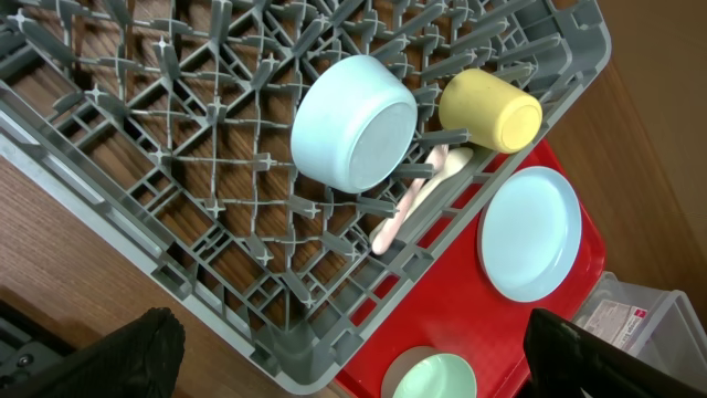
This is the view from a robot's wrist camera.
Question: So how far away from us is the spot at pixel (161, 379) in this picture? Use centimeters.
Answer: 8.6 cm

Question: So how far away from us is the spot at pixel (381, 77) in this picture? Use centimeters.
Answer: 27.1 cm

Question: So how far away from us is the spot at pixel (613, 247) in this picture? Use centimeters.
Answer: 58.3 cm

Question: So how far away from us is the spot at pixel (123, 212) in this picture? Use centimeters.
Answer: 27.2 cm

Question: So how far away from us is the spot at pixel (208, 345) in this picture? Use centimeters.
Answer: 35.2 cm

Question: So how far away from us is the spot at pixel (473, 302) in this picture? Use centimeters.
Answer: 47.5 cm

